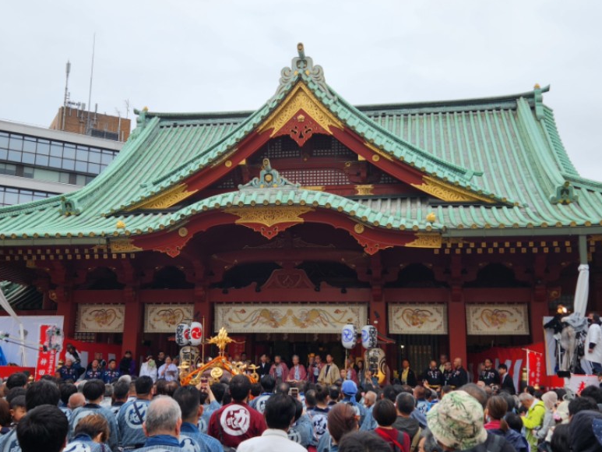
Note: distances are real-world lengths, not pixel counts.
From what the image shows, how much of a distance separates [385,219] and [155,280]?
675 centimetres

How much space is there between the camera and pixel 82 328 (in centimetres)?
1633

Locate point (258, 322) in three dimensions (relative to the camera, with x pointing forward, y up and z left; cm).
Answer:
(1532, -226, 101)

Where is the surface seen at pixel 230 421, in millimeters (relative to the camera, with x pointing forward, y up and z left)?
(6253, -1881, 673)

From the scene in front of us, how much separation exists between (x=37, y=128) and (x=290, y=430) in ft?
156

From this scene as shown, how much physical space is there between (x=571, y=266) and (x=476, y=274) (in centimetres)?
212

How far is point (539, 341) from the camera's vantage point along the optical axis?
14.0 meters

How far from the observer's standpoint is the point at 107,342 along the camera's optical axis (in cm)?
1695

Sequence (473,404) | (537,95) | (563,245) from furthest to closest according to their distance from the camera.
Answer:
(537,95) > (563,245) > (473,404)

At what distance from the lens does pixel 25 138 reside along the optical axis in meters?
48.3

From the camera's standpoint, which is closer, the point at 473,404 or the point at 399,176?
the point at 473,404

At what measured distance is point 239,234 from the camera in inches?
619

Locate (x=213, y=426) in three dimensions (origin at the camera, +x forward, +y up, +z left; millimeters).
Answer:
(6349, -1956, 851)

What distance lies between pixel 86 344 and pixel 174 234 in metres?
3.94

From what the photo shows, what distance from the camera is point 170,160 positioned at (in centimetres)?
2025

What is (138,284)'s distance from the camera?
52.2ft

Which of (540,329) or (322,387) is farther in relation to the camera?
(540,329)

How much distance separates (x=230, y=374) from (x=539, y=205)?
7884mm

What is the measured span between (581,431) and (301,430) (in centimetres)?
292

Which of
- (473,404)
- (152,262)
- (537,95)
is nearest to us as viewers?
(473,404)

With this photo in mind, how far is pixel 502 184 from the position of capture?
1615 centimetres

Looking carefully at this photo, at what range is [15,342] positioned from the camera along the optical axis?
14949mm

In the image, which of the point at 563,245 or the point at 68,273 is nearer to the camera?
the point at 563,245
